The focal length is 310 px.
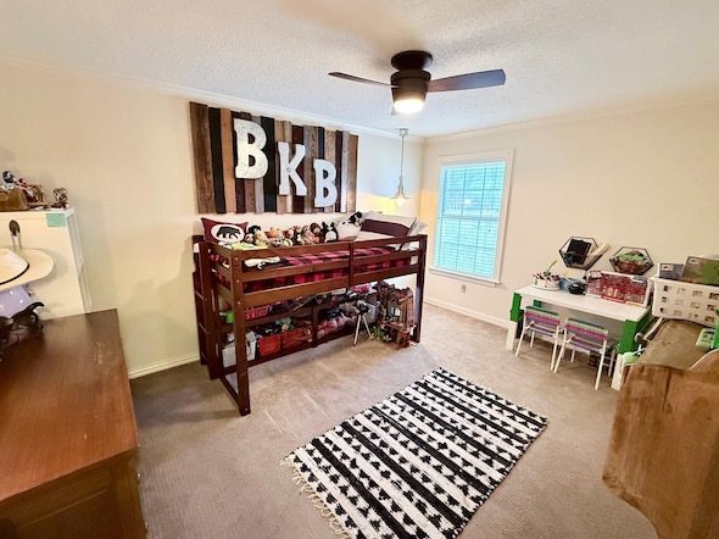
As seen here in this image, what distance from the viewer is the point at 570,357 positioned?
3.05m

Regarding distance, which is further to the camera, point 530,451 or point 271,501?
point 530,451

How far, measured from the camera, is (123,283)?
2.35 m

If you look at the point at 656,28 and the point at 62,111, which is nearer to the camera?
the point at 656,28

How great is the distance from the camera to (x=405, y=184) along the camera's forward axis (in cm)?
424

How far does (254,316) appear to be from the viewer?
2539mm

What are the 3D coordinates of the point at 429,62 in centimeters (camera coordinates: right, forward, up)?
(41, 181, 122)

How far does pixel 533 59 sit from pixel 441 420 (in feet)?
7.69

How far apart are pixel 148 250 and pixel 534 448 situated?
10.1ft

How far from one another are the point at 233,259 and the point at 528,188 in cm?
314

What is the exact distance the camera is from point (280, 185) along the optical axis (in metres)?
2.97

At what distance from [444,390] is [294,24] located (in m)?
2.57

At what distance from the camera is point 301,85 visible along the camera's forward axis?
227 cm

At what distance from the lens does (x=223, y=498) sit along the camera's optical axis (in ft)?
5.12

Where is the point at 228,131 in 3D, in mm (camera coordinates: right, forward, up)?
(-1122, 2581, 1178)

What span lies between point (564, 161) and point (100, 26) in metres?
3.72

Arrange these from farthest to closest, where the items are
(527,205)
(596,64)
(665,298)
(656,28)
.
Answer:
(527,205), (596,64), (656,28), (665,298)

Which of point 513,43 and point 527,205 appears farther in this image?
point 527,205

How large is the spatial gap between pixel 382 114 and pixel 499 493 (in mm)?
3064

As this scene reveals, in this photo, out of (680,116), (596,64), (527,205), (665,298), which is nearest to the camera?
(665,298)

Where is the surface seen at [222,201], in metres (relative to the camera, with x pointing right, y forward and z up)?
(-1.21, 2.66, 0.59)

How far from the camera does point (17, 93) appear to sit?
5.99 feet

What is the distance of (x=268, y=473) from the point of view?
1.70 metres
